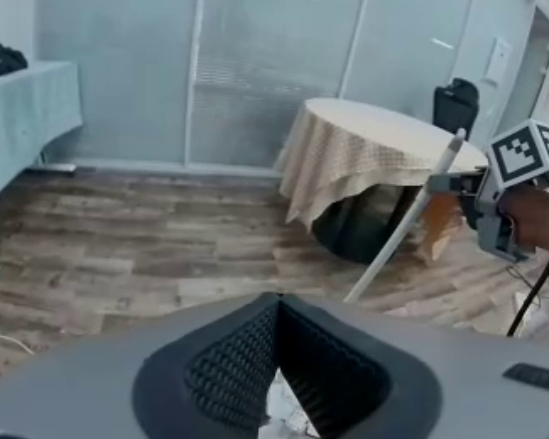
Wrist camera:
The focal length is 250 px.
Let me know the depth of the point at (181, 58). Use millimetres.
1334

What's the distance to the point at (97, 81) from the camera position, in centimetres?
128.1

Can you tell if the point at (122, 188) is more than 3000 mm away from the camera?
nope

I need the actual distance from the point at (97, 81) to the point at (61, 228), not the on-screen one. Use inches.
37.0

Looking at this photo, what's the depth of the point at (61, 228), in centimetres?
113.3

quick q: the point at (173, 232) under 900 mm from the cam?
nope

